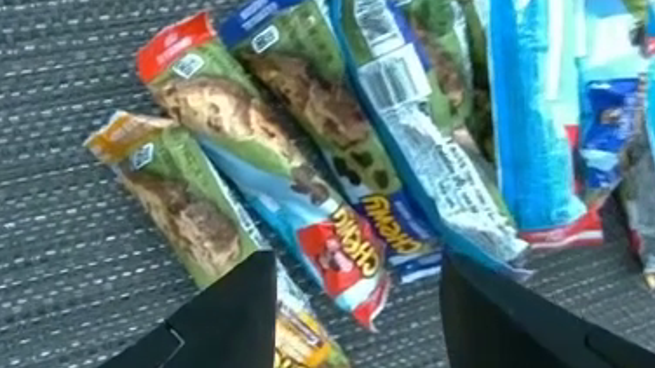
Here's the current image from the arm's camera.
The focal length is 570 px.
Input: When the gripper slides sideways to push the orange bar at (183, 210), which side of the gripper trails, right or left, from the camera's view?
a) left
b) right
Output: b
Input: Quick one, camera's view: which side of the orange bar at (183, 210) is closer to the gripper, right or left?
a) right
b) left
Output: a
